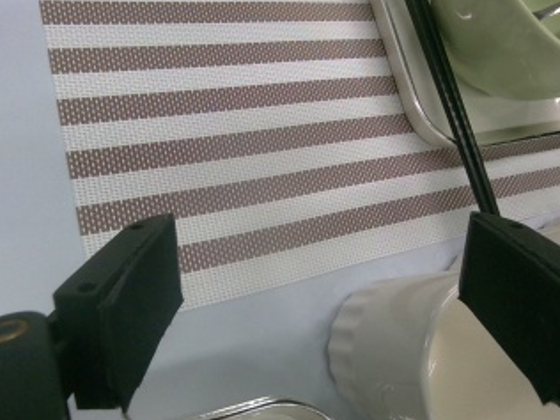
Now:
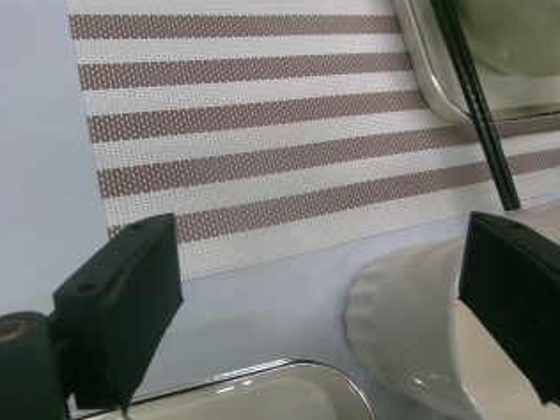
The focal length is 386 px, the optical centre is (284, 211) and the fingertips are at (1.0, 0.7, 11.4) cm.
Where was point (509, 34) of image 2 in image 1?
[493, 59]
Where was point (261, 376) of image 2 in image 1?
[247, 415]
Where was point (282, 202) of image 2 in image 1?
[264, 234]
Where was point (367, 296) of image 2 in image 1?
[348, 331]
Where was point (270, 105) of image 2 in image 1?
[252, 134]
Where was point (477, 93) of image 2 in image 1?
[462, 118]
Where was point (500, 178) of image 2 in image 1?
[485, 204]
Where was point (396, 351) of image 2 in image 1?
[374, 391]
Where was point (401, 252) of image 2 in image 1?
[383, 285]
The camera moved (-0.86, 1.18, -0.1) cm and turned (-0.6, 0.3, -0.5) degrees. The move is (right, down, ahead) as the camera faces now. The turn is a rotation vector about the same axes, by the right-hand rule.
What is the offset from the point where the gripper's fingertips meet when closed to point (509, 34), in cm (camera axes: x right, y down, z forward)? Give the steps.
Match in image 1: (493, 59)
Lens distortion: small
Corrected for the turn = (493, 59) rotated by (0.6, -0.3, 0.5) degrees = (493, 57)
Parallax in y = 57 - 34 = 23 px
Pixels from centre = 57 - 211 = -154 px
Depth = (focal length * move down - pixels from centre * move ahead) / parallax = (386 * 1.18 - (-154) * (-0.1)) / 23 = (455.48 - 15.4) / 23 = 440.08 / 23 = 19.1 cm
Right of the camera: about 11.3 cm
Down from the camera: about -8.9 cm
From the fingertips = (right, down, depth) - fingertips = (11.3, -8.9, 19.1) - (1.0, 0.7, 11.4) = (10.3, -9.6, 7.7) cm
If I closed now, would that point be between the fingertips? no
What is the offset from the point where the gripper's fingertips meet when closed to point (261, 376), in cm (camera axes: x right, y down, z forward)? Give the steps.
Match in image 1: (247, 415)
Lens distortion: small
Corrected for the turn = (247, 415) rotated by (0.6, -0.3, 0.5) degrees = (243, 410)
Parallax in y = 410 - 376 = 34 px
Pixels from centre = 410 - 211 = 199 px
Depth = (focal length * move down - pixels from centre * move ahead) / parallax = (386 * 1.18 - 199 * (-0.1)) / 34 = (455.48 - (-19.9)) / 34 = 475.38 / 34 = 14.0 cm
Right of the camera = (x - centre x) * depth / focal length = (261 - 284) * 14.0 / 386 = -0.8 cm
Down from the camera = (y - centre y) * depth / focal length = (376 - 211) * 14.0 / 386 = 6.0 cm
From the fingertips = (right, down, depth) - fingertips = (-0.8, 6.0, 14.0) - (1.0, 0.7, 11.4) = (-1.8, 5.3, 2.6) cm
If I closed now, would that point be between the fingertips? no
